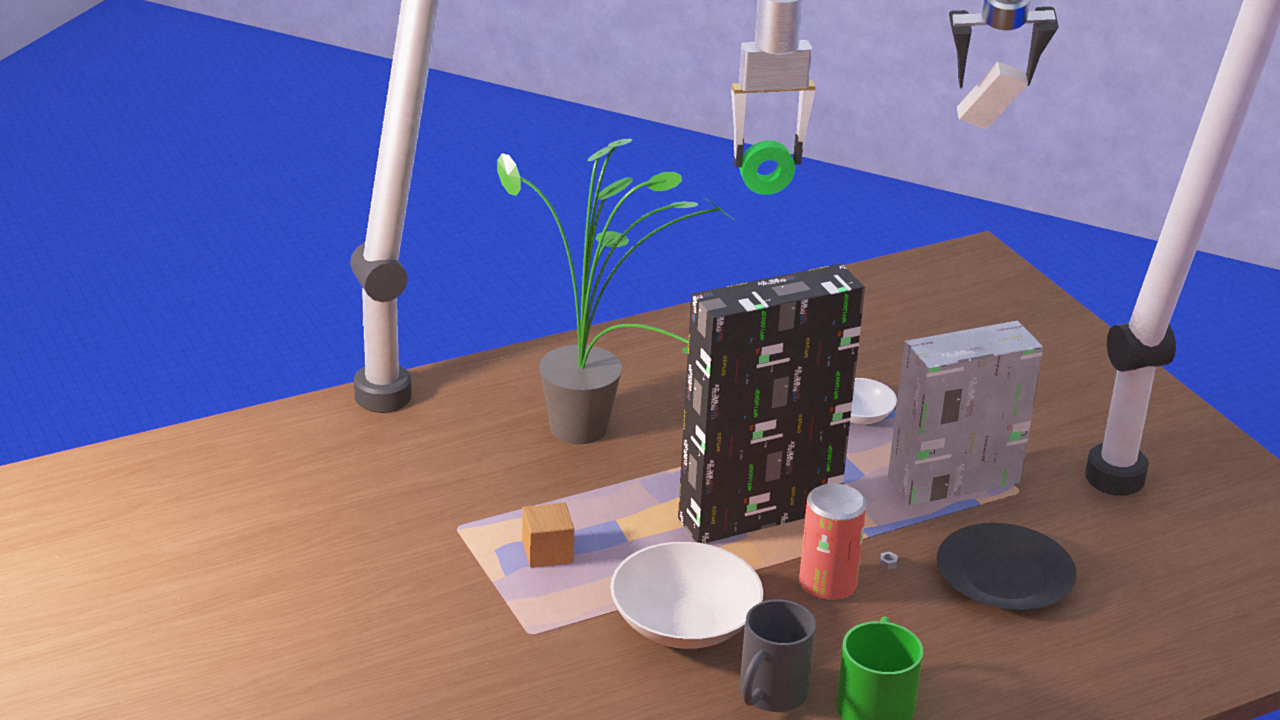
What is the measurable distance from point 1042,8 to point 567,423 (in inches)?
31.86

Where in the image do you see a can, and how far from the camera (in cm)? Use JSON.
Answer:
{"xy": [832, 541], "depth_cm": 236.2}

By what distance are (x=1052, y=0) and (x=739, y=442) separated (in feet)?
8.70

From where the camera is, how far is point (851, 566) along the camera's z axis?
2390 mm

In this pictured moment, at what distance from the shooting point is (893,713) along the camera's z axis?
7.276 feet

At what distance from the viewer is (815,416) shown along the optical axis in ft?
8.06

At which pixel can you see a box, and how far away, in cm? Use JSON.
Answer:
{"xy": [963, 411], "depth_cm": 251.6}

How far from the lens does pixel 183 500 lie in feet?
8.28

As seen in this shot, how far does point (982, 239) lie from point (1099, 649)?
0.91 m

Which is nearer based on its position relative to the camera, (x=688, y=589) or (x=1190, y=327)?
(x=688, y=589)

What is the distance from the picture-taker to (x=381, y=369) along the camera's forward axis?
8.760ft

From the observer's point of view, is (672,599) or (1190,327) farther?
(1190,327)

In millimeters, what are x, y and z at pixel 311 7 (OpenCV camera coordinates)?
(-874, -938, 5665)

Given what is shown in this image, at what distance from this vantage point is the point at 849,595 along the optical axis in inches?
95.06

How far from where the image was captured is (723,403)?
7.832 ft

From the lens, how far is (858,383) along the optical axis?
2750 mm

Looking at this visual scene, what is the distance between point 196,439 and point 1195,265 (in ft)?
9.55

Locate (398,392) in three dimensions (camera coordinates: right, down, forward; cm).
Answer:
(-30.4, 4.1, 268.0)
